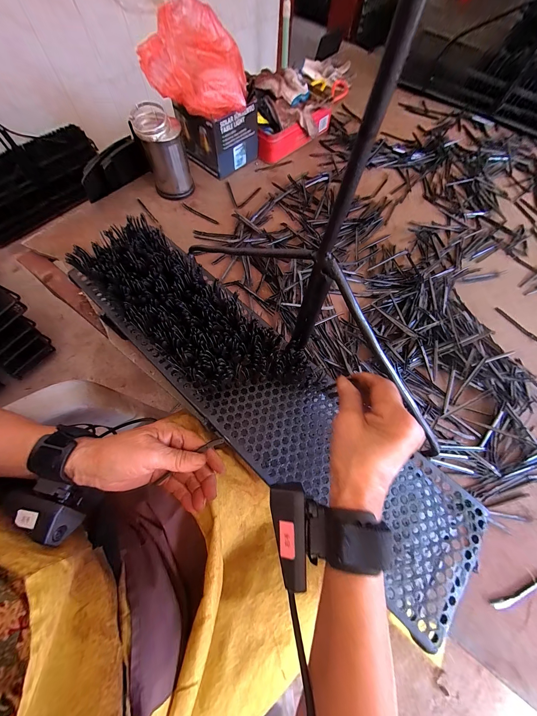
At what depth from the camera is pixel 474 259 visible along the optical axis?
0.514 metres

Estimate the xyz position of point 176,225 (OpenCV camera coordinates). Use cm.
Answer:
(-19.2, -27.7, 50.8)

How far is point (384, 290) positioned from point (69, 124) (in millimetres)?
1568

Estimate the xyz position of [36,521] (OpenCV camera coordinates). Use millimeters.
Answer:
(-201, 141, 211)

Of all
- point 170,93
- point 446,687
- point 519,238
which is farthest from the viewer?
point 446,687

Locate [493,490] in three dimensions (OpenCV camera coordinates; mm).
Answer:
(323, 190, 350)

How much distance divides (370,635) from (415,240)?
0.618 m

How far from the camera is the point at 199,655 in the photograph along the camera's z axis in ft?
0.852

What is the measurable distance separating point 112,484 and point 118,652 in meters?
0.138

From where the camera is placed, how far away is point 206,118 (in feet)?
1.523

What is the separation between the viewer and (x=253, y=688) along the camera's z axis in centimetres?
27.8

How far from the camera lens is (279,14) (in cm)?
136.6

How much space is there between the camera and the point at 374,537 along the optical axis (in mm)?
159

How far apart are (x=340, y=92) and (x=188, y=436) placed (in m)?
1.010

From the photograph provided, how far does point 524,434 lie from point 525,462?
41 mm

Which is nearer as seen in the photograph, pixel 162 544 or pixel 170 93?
pixel 162 544

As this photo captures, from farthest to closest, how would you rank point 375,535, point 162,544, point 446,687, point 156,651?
point 446,687 → point 162,544 → point 156,651 → point 375,535

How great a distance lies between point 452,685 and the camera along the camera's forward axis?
656 mm

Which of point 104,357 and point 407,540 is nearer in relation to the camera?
point 407,540

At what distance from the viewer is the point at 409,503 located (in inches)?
10.58

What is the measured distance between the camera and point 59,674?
0.181 metres

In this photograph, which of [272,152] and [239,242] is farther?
[272,152]

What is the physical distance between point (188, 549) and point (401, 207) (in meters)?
0.761
